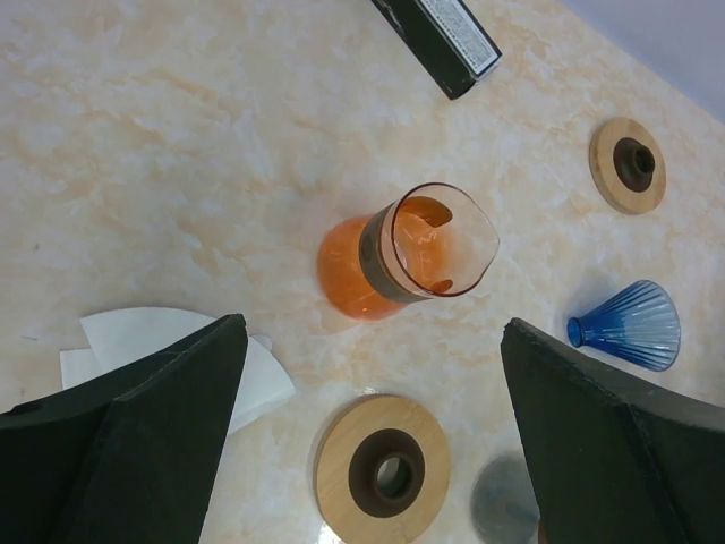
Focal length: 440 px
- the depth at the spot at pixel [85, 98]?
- 12.7 inches.
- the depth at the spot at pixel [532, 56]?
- 20.0 inches.
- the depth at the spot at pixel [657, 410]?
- 2.9 inches.
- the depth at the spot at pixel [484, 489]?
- 15.8 inches.
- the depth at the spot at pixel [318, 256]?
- 14.6 inches.
